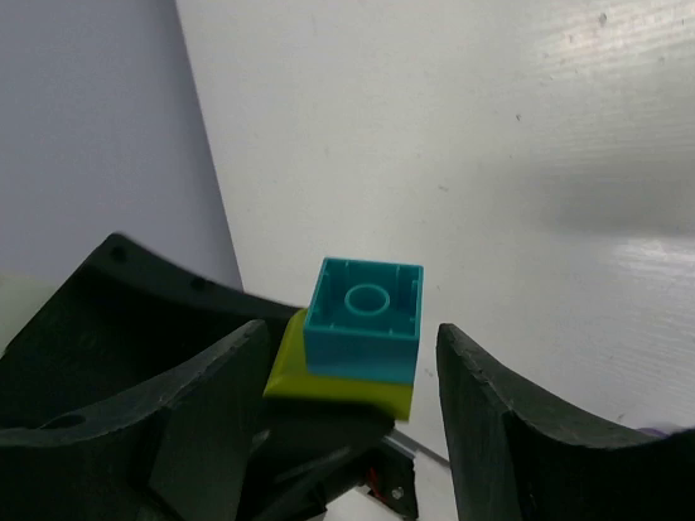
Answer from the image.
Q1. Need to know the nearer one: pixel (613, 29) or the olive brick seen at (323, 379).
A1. The olive brick seen at (323, 379)

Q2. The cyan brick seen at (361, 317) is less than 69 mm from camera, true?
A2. No

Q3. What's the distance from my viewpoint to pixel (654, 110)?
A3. ~21.4 cm

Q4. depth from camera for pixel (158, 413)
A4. ~8.1 cm

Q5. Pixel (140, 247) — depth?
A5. ~19.7 cm

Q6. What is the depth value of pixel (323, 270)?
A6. ~15.0 cm

